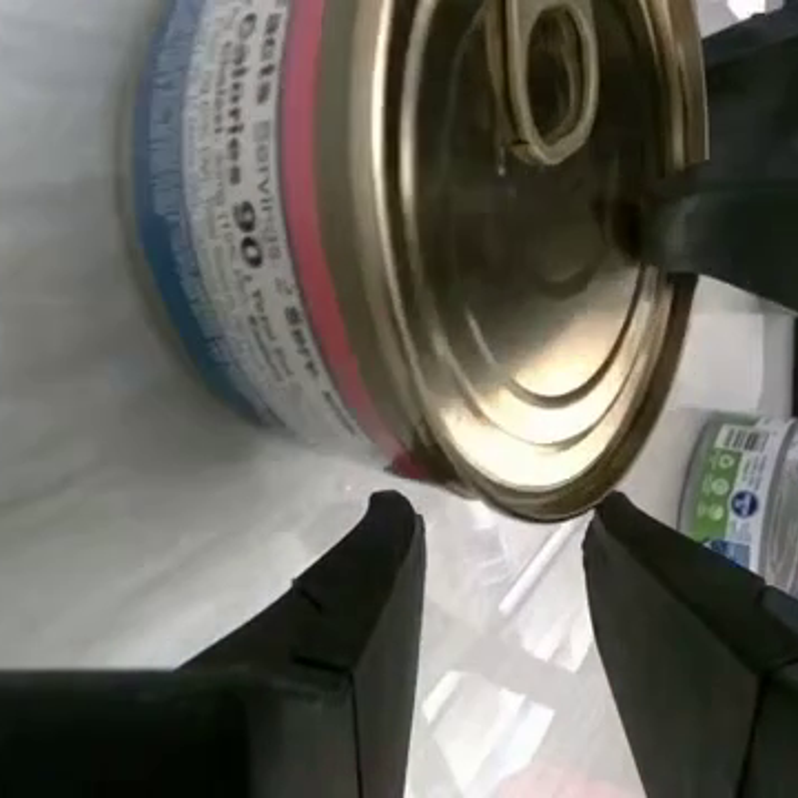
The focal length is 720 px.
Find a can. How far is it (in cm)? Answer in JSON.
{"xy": [400, 154], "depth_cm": 6.9}
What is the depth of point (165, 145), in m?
0.082
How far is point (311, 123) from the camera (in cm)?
6.9
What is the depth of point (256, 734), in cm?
3.7
